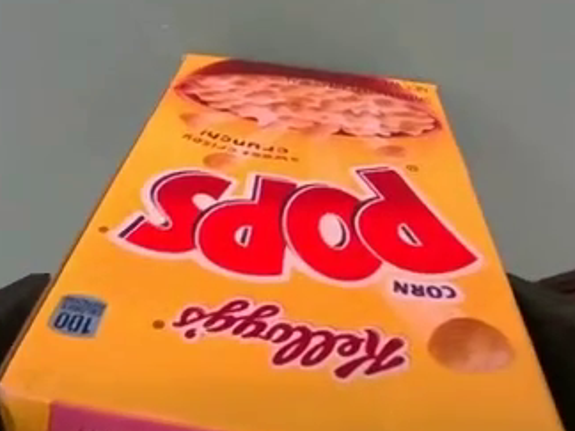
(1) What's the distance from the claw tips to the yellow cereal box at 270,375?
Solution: 0.037 m
